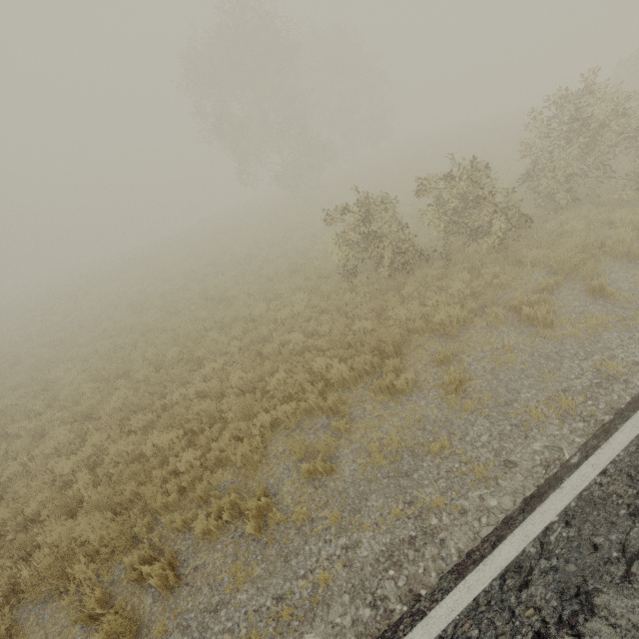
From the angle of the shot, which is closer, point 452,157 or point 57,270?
point 452,157

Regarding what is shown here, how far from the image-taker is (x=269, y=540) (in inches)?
174

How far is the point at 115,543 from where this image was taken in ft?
16.4

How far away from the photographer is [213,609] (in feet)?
13.2

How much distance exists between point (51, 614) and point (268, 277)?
11523 mm

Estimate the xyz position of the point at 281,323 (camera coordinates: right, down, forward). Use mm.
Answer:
(-1212, 142, 10070)

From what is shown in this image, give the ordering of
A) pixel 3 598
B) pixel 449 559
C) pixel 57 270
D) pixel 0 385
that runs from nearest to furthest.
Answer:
pixel 449 559 < pixel 3 598 < pixel 0 385 < pixel 57 270

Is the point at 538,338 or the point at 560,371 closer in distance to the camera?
the point at 560,371

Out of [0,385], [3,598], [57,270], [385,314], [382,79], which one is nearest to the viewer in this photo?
[3,598]

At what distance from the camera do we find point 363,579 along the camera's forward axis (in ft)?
12.4

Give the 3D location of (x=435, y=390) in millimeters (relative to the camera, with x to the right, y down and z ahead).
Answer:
(2125, 1304, 5836)

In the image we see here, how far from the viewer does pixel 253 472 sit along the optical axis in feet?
18.3

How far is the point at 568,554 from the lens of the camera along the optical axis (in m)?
3.25

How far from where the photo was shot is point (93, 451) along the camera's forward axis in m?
7.39

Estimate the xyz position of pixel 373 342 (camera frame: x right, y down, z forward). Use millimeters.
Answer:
(1184, 510, 6949)

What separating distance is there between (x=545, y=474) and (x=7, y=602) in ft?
27.3

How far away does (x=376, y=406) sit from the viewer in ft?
19.6

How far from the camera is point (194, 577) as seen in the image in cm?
444

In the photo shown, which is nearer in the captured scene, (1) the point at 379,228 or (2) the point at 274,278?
(1) the point at 379,228

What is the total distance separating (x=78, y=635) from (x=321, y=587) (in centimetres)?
347
